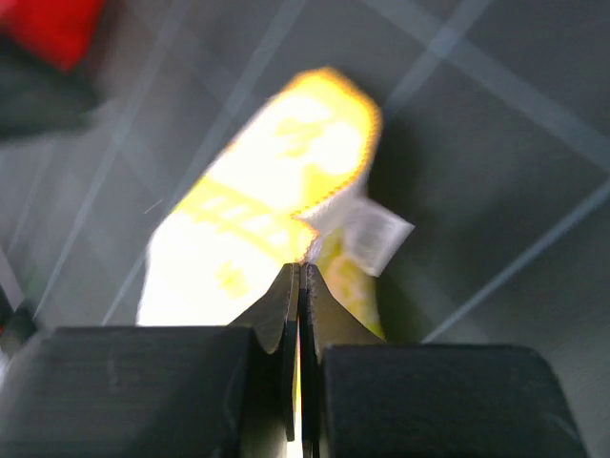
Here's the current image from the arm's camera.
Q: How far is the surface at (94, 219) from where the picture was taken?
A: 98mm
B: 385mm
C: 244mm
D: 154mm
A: B
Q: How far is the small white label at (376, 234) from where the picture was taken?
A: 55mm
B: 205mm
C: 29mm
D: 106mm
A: B
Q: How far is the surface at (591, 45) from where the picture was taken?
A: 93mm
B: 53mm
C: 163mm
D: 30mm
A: C
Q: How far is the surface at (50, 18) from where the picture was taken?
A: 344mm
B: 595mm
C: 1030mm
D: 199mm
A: A
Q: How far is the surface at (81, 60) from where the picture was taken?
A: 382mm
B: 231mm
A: A
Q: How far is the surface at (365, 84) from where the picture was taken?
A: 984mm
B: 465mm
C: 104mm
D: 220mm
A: D
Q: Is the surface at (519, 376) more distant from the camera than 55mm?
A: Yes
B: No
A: B
